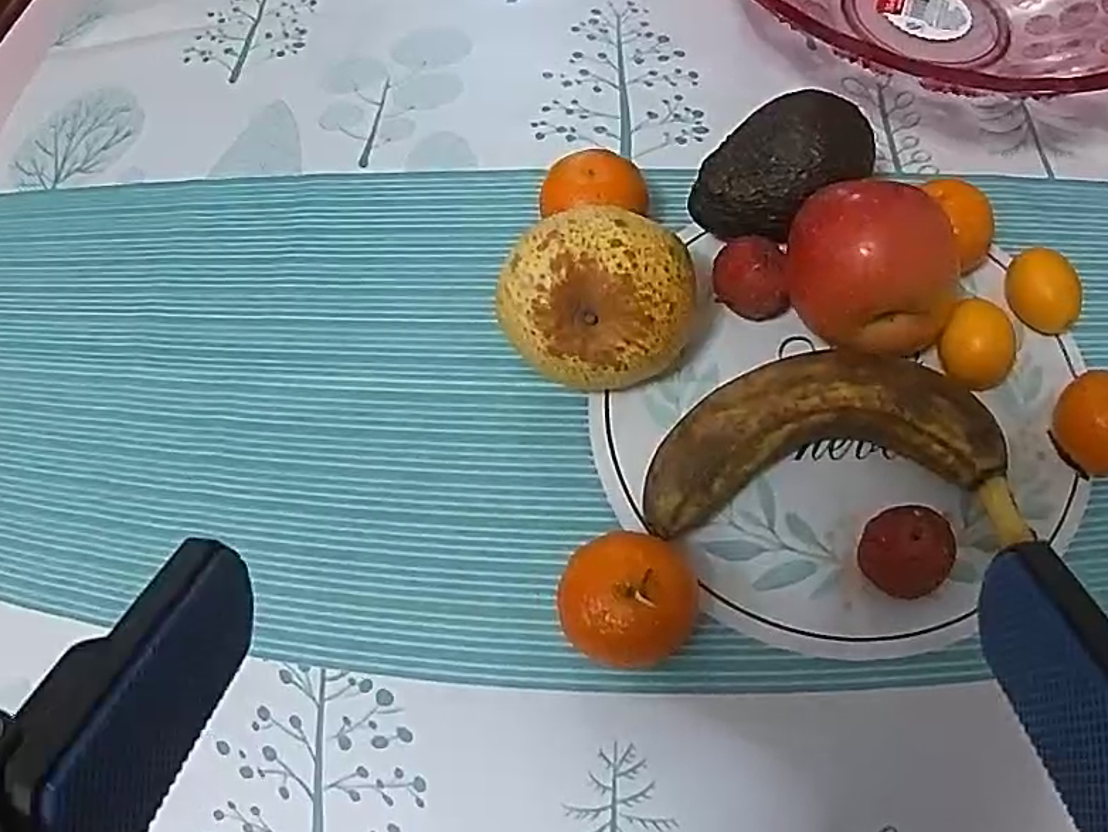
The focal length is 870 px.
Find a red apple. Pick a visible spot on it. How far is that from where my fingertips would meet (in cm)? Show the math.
Where the fingertips would meet: at (603, 529), depth ~ 13.1 cm
Red apple: at (873, 261), depth ~ 29.4 cm
Ahead = object depth - fingertip depth = 29.4 - 13.1 = 16.3 cm
Right of the fingertips ~ 9.4 cm
Down from the fingertips ~ -4.9 cm
Distance = sqrt(ahead**2 + right**2 + down**2) = sqrt(16.3**2 + 9.4**2 + (-4.9)**2) = 19.4 cm
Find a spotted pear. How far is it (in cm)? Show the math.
Location: (600, 299)
Edge pixels: (505, 332), (692, 263)
Apparent size = sqrt((692 - 505)**2 + (332 - 263)**2) = 199 px
Actual size ~ 7.0 cm
Distance from the camera = focal length * actual size / apparent size = 870 * 7.0 / 199 = 30.6 cm
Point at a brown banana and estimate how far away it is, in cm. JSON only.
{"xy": [823, 425], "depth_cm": 29.5}
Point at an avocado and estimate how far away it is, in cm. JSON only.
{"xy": [779, 163], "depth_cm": 33.2}
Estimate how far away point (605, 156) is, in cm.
35.6
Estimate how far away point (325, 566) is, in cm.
29.8
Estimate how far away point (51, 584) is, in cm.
29.4
